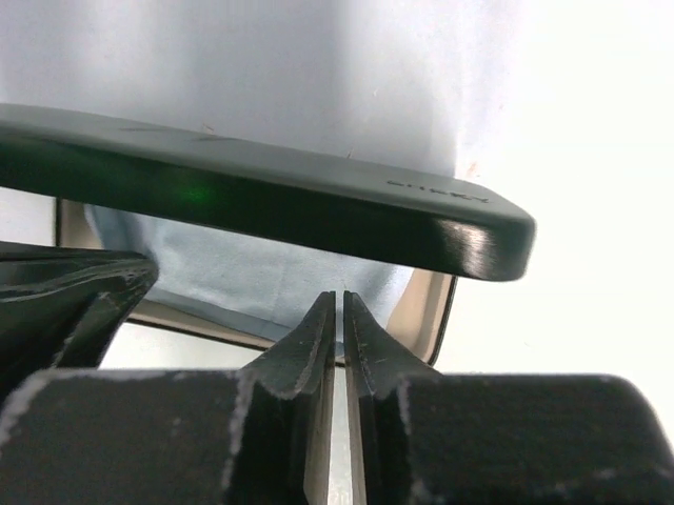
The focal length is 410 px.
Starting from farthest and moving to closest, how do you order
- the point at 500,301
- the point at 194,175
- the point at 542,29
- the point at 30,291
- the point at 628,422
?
the point at 500,301
the point at 542,29
the point at 30,291
the point at 194,175
the point at 628,422

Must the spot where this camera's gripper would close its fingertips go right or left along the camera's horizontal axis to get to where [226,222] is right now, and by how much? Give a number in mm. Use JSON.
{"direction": "left", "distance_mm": 22}

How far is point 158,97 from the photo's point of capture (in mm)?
167

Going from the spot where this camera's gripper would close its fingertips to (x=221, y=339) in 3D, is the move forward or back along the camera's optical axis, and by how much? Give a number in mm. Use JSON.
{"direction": "forward", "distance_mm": 38}

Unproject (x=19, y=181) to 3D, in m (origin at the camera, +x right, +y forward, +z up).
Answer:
(-0.073, 0.092, 0.017)

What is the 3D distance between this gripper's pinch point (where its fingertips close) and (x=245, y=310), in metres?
0.053

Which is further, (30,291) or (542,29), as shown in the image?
(542,29)

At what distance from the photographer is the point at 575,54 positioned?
0.485 feet

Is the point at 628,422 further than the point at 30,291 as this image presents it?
No

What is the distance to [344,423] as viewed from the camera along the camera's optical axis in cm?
19.1

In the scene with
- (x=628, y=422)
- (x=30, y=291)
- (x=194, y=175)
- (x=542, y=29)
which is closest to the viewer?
(x=628, y=422)

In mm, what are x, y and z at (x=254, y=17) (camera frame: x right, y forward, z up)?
(-34, 156, 91)

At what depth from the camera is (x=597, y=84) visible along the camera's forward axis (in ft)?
0.489

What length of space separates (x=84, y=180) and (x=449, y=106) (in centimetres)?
12.4

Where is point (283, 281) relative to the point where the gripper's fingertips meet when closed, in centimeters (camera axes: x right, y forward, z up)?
(-2.4, 2.7, 0.6)

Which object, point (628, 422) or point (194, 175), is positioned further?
point (194, 175)

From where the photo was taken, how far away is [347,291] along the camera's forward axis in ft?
0.513

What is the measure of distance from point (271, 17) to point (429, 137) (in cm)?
7.6

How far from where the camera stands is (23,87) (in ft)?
0.563

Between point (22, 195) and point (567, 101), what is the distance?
0.231 meters

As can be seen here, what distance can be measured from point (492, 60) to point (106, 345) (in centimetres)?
18.0

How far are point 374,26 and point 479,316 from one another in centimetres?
12.2

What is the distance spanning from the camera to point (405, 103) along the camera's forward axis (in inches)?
6.20

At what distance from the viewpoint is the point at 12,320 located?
11.3 cm

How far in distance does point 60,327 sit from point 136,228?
5.7 cm

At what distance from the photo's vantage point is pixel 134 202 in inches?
3.47

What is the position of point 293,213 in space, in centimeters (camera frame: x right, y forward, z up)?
(-1.0, 8.2, 0.8)
